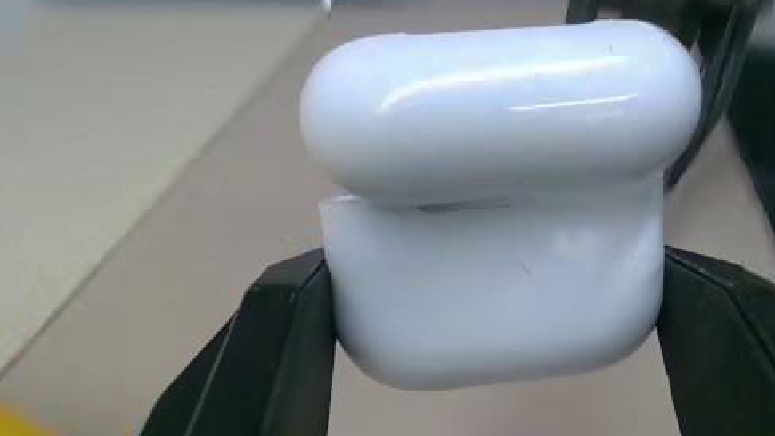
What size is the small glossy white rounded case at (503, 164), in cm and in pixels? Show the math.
Actual span ≈ 4.8 cm
Edge pixels: (495, 31), (518, 378)
Span in pixels = √((518 − 495)² + (378 − 31)²) = 348 px
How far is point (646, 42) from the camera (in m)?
0.080
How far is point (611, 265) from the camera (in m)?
0.088
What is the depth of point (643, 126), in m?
0.077
